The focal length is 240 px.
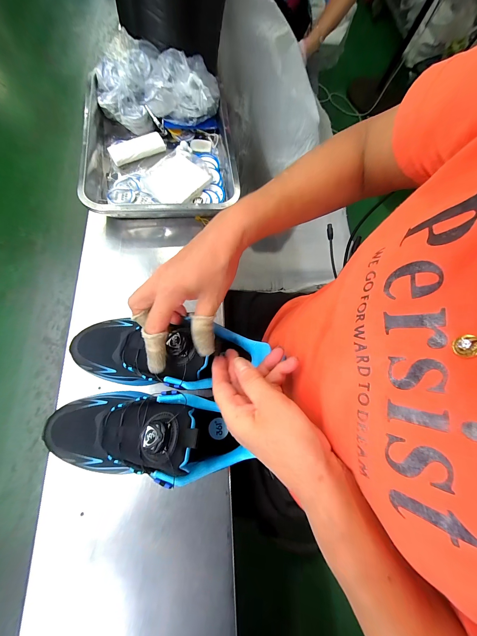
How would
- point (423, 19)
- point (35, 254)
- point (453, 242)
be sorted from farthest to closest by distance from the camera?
point (423, 19)
point (35, 254)
point (453, 242)

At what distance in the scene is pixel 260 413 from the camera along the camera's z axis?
17.9 cm

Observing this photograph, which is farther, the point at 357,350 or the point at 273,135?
the point at 273,135

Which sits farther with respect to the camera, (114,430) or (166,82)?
(166,82)

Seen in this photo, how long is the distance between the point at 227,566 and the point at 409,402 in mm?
318

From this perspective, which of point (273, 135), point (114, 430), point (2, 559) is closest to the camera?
point (114, 430)

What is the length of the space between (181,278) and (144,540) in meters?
0.322

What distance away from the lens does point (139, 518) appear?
0.963 ft

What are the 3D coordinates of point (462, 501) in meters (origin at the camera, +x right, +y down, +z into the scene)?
(0.106, 0.087, 0.113)

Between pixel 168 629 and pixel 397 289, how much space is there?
0.431 meters

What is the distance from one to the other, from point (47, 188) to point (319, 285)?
94.7 cm

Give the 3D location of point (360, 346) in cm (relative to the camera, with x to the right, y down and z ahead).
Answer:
(8.7, 2.0, 16.9)

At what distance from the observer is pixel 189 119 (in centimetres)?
48.0

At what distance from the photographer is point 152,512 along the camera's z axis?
0.297 meters

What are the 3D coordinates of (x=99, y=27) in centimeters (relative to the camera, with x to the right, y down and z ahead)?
(-37.3, -78.3, 64.0)

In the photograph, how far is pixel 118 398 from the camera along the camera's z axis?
0.296 metres

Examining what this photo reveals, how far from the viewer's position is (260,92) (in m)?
0.753

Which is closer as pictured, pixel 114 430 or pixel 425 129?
pixel 425 129

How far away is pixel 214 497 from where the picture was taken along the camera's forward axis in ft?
1.031

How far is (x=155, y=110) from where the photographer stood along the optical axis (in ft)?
1.536

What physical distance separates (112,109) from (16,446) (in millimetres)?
602

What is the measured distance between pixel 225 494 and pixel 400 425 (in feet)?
0.892

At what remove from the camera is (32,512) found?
309mm
